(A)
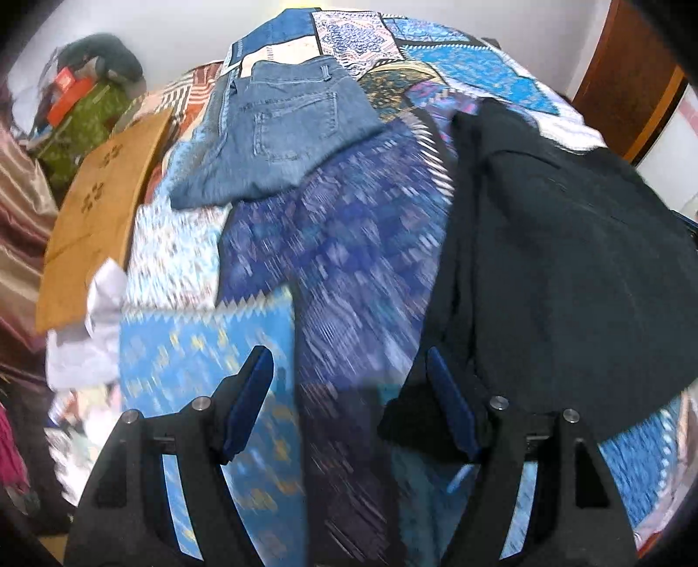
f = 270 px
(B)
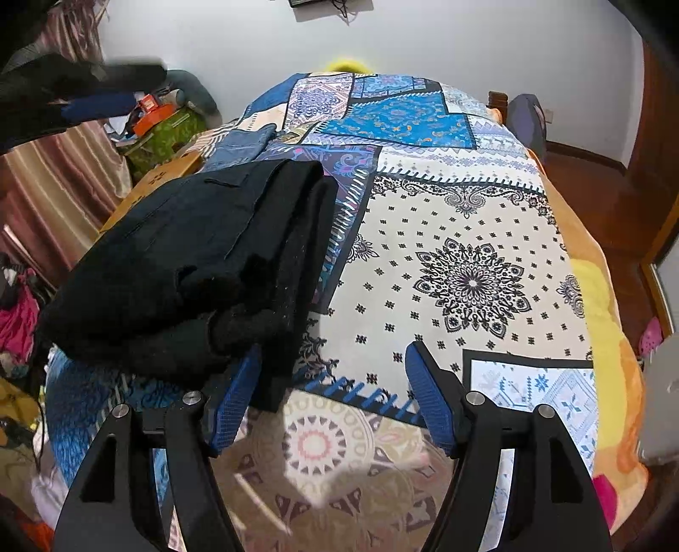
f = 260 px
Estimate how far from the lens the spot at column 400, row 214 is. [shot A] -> 15.6 cm.
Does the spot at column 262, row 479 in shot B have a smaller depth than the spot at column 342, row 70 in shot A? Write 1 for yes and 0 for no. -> 1
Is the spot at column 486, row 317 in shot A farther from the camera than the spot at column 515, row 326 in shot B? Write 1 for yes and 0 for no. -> 0
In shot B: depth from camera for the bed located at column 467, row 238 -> 22.9 cm.
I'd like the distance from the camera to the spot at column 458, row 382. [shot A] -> 8.1 cm.
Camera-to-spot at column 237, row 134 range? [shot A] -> 30.4 cm.
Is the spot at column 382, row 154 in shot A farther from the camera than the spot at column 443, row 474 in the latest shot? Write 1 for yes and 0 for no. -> 1
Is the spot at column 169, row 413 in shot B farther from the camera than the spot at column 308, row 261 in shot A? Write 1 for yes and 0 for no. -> 0
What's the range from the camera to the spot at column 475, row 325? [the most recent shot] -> 17.1 cm.
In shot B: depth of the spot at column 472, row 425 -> 6.1 cm.
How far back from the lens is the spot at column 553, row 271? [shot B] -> 18.2 cm.
